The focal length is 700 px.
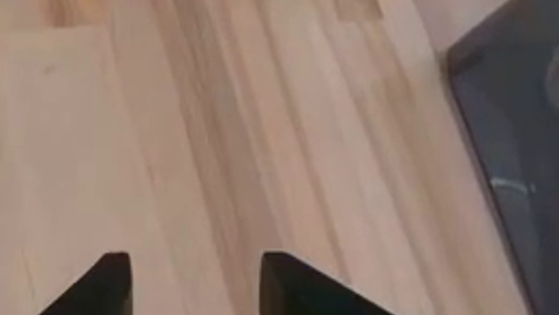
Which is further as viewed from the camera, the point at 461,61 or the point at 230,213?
the point at 461,61

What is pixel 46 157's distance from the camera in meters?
0.23

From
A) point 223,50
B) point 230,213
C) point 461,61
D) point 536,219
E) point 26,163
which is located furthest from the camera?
point 461,61

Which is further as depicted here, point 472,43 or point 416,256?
point 472,43

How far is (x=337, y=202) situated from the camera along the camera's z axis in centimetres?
28.7

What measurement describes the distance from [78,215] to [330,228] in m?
0.10

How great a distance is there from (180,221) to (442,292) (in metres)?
0.12

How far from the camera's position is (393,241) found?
11.62 inches

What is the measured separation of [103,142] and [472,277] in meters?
0.17

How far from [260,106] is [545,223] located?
12.7 cm

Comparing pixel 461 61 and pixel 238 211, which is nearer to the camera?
pixel 238 211

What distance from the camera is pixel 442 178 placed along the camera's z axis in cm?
32.1

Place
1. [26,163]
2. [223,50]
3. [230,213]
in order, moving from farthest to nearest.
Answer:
[223,50], [230,213], [26,163]

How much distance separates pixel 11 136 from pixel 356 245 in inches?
5.50

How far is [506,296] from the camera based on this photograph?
0.32m

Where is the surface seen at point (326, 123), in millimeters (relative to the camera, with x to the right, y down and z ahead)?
(18, -14, 299)

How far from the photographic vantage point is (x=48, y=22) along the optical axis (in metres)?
0.25

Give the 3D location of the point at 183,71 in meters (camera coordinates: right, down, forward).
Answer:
(-0.038, -0.033, 0.270)

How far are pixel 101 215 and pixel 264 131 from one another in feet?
0.26

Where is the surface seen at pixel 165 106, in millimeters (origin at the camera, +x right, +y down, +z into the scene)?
(-43, -19, 261)

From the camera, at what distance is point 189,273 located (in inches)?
9.54

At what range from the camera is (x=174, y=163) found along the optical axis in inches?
10.01

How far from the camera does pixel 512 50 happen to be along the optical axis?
0.32 metres
